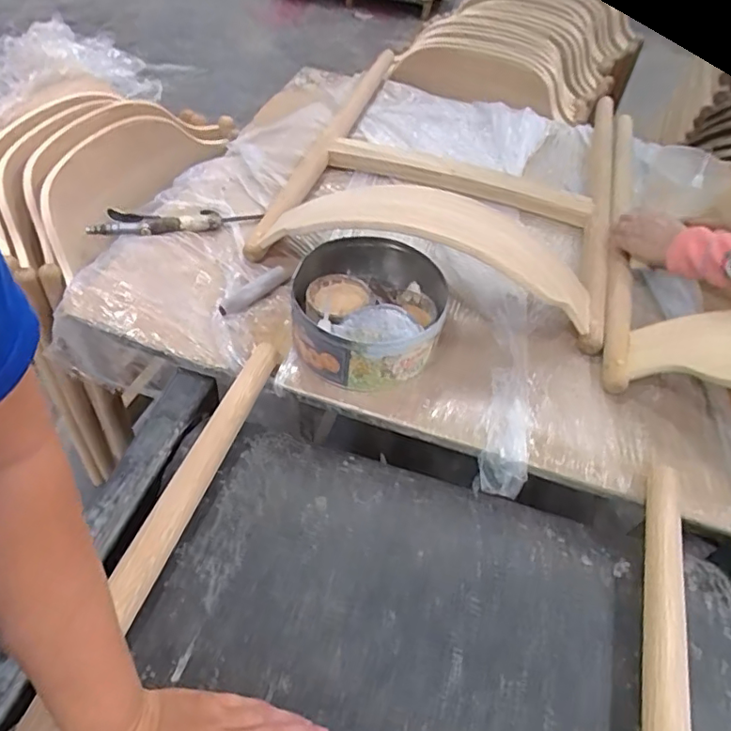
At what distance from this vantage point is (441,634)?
528 millimetres

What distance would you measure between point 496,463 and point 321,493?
19.7 cm

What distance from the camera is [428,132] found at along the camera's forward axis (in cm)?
114.2

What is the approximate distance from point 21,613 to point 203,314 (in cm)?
45.6

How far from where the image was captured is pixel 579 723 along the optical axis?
48.9 centimetres

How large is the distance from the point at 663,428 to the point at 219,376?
554 mm

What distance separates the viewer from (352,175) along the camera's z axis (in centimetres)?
102.4

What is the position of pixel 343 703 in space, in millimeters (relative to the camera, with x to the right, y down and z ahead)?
(-19, 295, 489)

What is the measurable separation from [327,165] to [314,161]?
40 mm

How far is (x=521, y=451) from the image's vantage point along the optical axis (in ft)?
2.126

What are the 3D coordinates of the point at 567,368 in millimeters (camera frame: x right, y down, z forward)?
(264, 4, 727)

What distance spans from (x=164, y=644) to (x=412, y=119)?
1034 millimetres

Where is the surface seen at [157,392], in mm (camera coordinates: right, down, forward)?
(-299, 38, 803)

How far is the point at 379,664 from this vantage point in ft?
1.675

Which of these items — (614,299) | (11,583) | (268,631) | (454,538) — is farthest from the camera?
(614,299)

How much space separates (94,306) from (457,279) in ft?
1.619

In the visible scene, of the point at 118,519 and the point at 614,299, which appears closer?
the point at 118,519

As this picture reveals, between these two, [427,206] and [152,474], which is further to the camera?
[427,206]

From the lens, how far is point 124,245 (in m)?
0.829

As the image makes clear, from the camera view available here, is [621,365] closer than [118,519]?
No

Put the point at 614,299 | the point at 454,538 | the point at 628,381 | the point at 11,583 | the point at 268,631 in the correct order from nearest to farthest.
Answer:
the point at 11,583 < the point at 268,631 < the point at 454,538 < the point at 628,381 < the point at 614,299

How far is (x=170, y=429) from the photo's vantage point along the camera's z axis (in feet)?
2.153

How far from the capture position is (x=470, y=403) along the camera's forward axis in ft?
2.215
